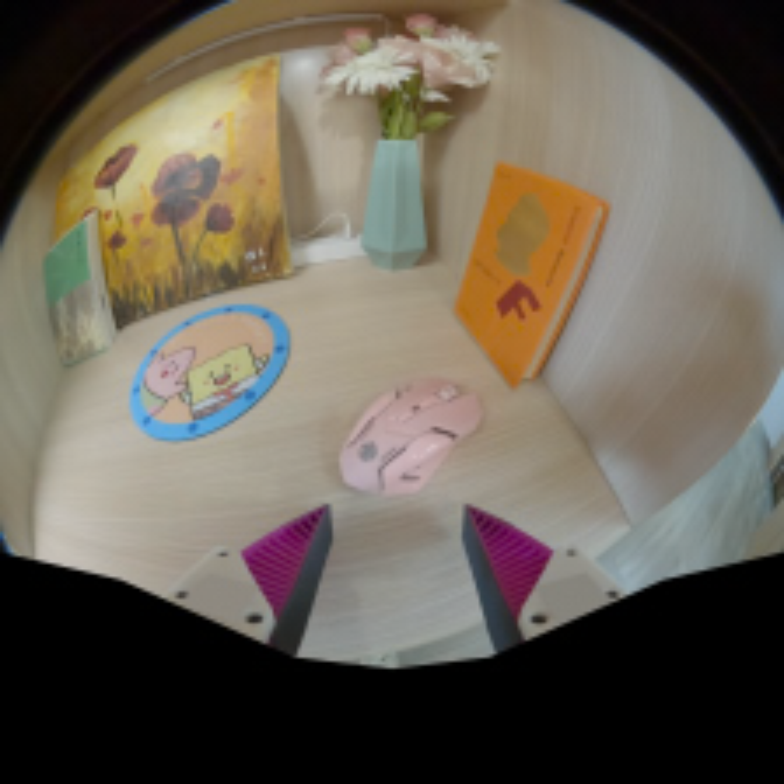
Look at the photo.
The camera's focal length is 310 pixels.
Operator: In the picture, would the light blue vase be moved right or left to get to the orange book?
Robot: right
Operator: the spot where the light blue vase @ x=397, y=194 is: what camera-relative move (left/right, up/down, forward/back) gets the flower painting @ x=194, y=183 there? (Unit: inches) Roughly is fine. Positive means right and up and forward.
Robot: 11, -1, 2
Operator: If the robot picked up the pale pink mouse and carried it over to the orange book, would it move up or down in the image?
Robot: up
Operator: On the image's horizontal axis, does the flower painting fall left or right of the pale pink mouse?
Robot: left
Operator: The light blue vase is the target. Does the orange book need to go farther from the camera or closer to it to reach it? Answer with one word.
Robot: farther
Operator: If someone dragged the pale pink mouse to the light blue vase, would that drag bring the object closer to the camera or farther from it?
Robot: farther
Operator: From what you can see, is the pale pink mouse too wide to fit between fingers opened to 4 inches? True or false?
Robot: false
